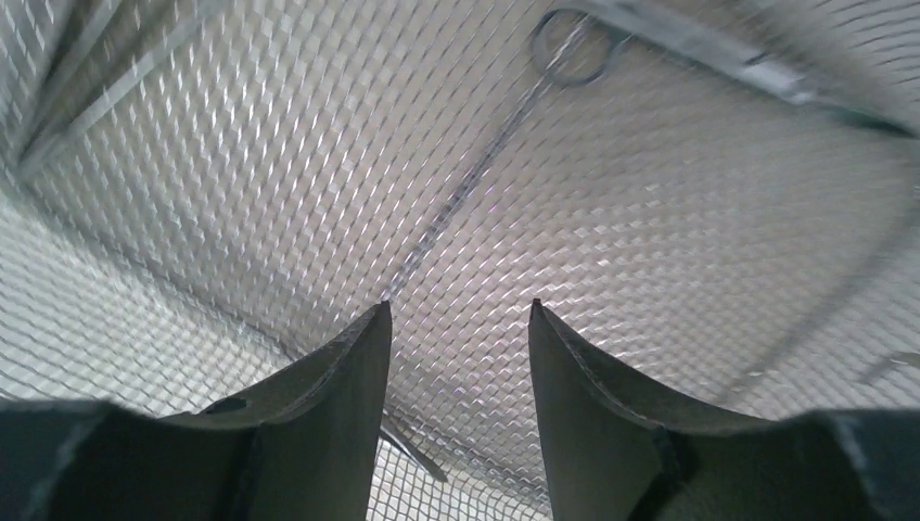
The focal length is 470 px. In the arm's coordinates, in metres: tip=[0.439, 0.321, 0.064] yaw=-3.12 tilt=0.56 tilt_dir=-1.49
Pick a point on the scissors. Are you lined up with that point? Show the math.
Scissors: pixel (630, 21)
Spot straight below the gripper: (463, 268)
Gap right in the picture ≈ 0.056 m
Gap up in the picture ≈ 0.091 m
Picture right, in the arm's axes = (cos(yaw), sin(yaw)) = (cos(-3.12), sin(-3.12)) = (-1.000, -0.022)
Picture up, in the arm's axes = (-sin(yaw), cos(yaw)) = (0.022, -1.000)
Move = gap right × picture right + gap up × picture up = 0.056 × (-1.000, -0.022) + 0.091 × (0.022, -1.000) = (-0.054, -0.092) m
Goal = tip + move = (0.439, 0.321) + (-0.054, -0.092) = (0.385, 0.229) m
Distance to move = √((-0.054)² + (-0.092)²) = 0.107 m
Lined up (within 0.02 m)? 0.107 ≥ 0.02, so no
